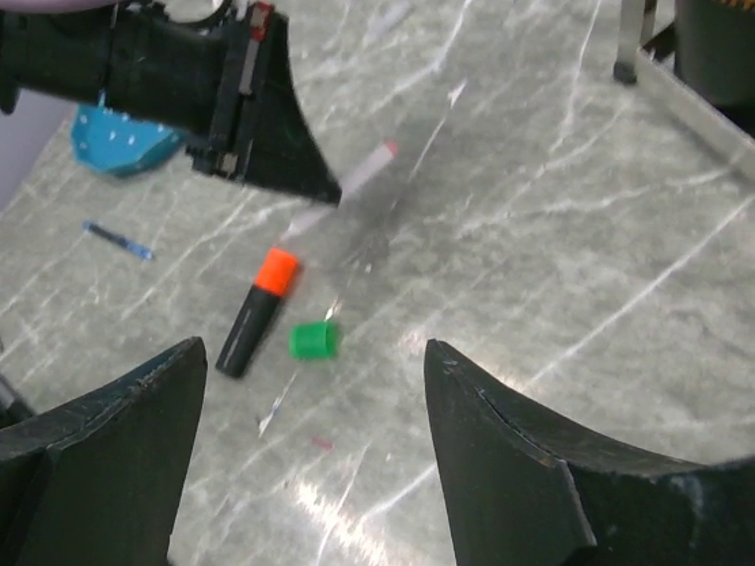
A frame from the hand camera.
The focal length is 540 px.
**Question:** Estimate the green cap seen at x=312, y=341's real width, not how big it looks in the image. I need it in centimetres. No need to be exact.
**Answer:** 3 centimetres

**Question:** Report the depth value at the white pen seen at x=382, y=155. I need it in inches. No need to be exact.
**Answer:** 16 inches

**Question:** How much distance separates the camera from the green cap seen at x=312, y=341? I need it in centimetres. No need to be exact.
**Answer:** 38 centimetres

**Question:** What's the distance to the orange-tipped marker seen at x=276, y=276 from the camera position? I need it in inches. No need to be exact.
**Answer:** 16 inches

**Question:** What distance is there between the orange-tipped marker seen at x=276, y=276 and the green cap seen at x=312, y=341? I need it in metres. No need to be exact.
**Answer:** 0.07 metres

